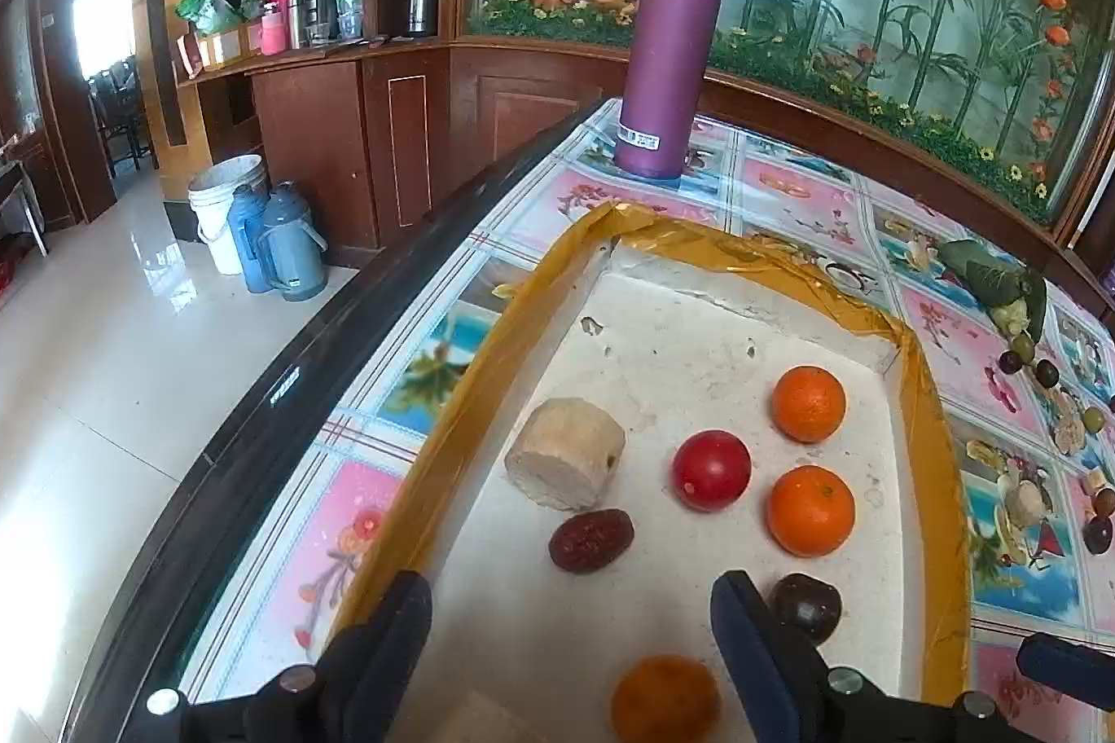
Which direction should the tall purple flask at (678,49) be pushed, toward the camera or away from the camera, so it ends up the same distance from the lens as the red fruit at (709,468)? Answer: toward the camera
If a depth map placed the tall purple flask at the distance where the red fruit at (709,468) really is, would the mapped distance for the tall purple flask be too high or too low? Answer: too low
